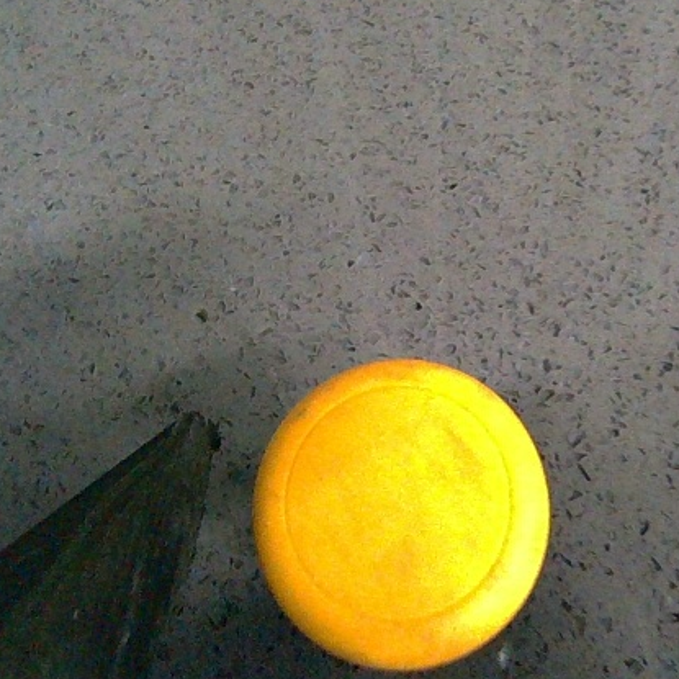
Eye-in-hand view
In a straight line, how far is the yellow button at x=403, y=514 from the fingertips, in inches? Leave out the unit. 1.0
